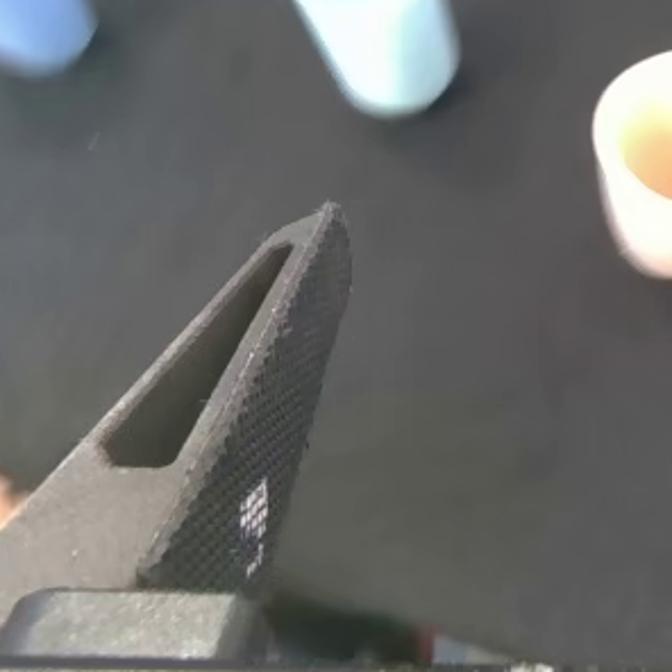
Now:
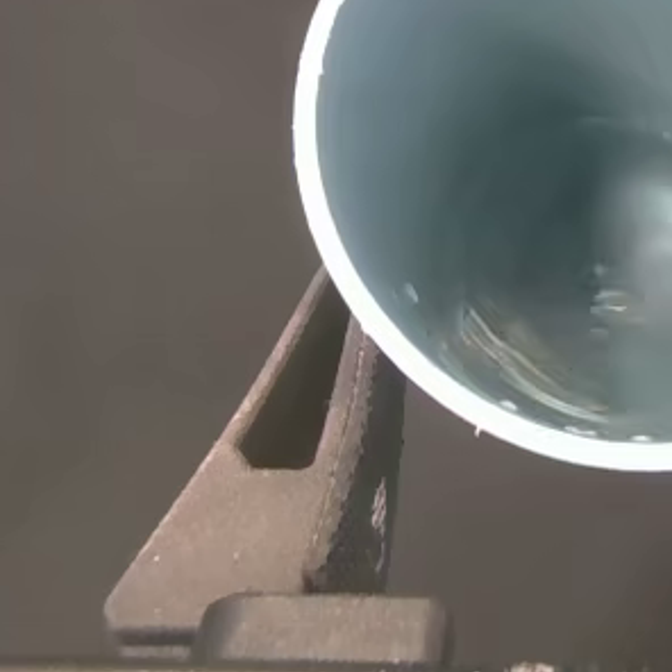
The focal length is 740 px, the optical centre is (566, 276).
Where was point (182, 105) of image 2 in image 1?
out of view
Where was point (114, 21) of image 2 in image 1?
out of view
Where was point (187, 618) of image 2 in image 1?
on the gripper
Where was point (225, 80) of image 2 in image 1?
out of view
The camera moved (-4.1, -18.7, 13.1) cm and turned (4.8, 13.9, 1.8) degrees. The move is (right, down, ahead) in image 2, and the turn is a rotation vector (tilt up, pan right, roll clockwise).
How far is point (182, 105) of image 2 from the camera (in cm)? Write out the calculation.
Same point in image 1: out of view, so can't triangulate
Depth by eye ≈ 37.1 cm
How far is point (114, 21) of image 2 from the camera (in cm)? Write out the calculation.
Same point in image 1: out of view, so can't triangulate
Depth by eye ≈ 38.8 cm
